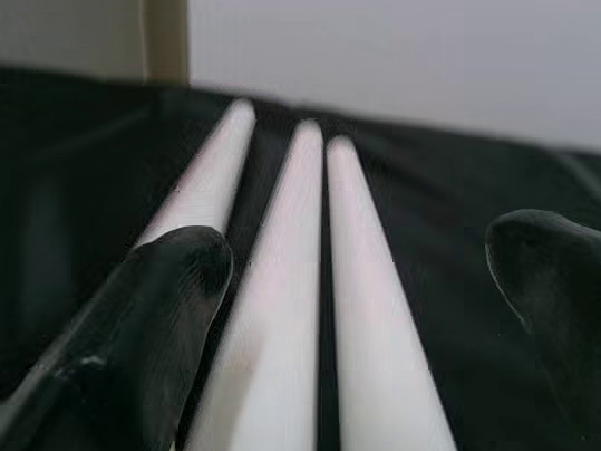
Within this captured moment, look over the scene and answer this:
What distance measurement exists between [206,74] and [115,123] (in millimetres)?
205

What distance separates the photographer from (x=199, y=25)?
521mm

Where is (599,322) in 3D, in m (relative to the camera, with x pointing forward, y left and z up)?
(0.065, -0.044, -0.014)

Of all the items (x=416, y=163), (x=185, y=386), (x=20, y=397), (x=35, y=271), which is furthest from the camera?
(x=416, y=163)

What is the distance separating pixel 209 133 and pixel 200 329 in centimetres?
32.4

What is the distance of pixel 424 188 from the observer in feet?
1.144

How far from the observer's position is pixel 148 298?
0.067m

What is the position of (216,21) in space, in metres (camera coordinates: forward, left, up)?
(0.515, 0.097, 0.235)

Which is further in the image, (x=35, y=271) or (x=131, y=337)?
(x=35, y=271)

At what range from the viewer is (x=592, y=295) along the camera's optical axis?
6.7 centimetres

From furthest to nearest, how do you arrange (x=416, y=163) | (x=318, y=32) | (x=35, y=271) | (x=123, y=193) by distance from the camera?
(x=318, y=32) > (x=416, y=163) > (x=123, y=193) > (x=35, y=271)

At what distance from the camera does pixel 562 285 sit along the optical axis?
7.4cm

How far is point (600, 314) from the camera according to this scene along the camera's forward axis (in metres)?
0.065

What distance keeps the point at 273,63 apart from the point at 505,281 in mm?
486

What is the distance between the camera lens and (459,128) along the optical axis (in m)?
0.512

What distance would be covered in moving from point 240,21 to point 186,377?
0.503m

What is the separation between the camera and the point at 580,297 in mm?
69

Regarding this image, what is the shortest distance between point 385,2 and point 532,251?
1.491 feet

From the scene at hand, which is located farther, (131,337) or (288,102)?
(288,102)

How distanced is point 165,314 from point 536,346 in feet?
0.222

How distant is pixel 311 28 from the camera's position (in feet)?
1.632

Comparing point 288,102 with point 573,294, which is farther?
point 288,102

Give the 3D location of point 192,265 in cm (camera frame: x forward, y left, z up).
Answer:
(8.0, 1.9, -0.7)
